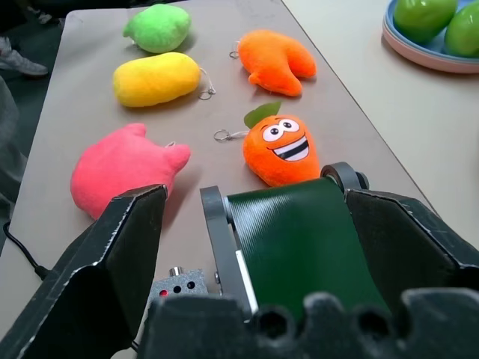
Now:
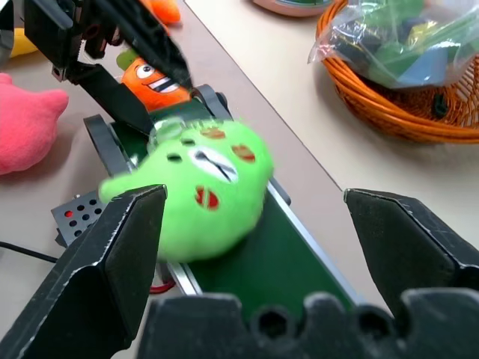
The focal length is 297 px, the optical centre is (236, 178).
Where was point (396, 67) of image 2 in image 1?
out of view
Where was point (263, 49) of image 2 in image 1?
[410, 112]
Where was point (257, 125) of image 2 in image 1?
hidden
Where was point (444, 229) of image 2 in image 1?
on the gripper
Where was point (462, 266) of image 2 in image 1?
on the gripper
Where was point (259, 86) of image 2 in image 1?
[402, 158]
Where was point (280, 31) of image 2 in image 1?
[434, 91]
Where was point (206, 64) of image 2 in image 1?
[339, 125]
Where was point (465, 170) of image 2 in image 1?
out of view
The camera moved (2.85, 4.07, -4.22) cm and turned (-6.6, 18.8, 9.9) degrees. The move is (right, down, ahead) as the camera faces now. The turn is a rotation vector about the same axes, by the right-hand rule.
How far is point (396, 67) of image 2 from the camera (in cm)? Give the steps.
Match in image 1: out of view, so can't triangulate
Depth by eye ≈ 34.9 cm
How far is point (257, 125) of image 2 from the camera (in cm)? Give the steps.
Match in image 1: hidden, so can't triangulate
Depth by eye ≈ 35.2 cm
